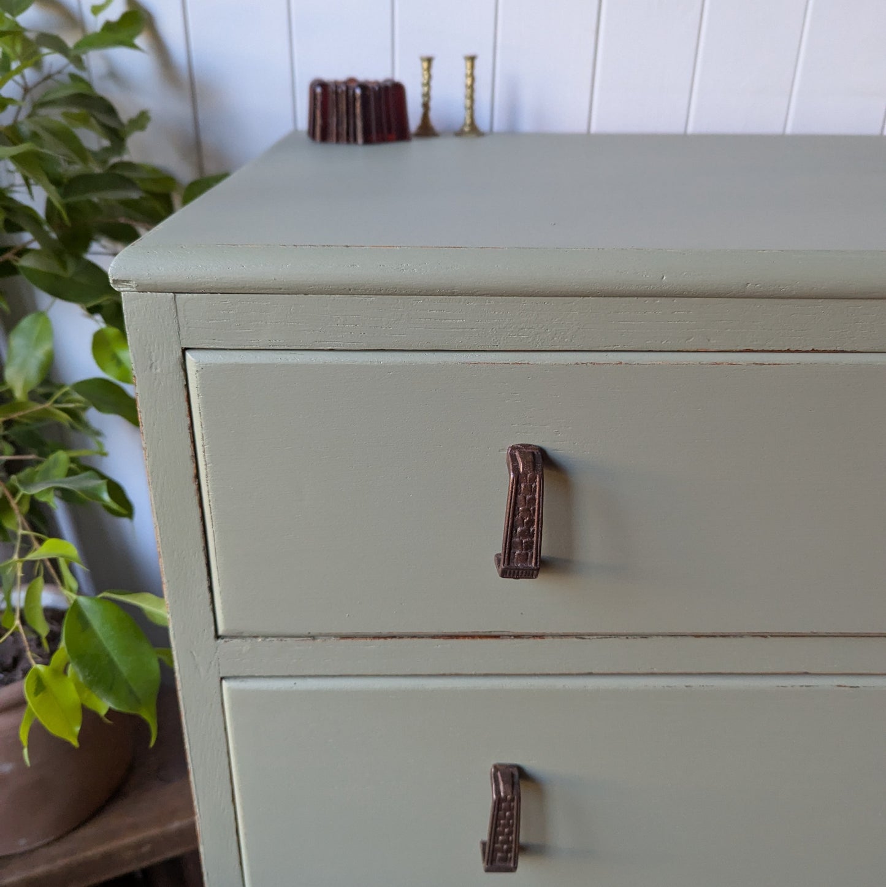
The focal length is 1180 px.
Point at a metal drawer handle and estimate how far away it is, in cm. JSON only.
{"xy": [522, 514], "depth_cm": 81.7}
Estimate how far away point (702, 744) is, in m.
0.915
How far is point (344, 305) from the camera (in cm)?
79.4
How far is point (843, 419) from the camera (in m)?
0.821
